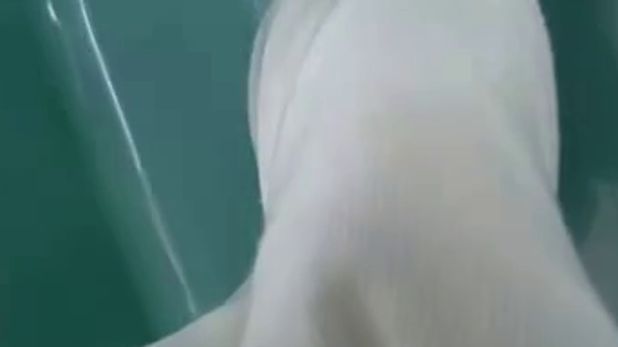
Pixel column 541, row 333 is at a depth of 0.062 meters.
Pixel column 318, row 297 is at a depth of 0.069 meters.
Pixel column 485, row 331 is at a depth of 0.063 meters.
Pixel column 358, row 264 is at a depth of 0.069 meters.
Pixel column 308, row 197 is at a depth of 0.077 meters.
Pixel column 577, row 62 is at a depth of 0.127 meters.
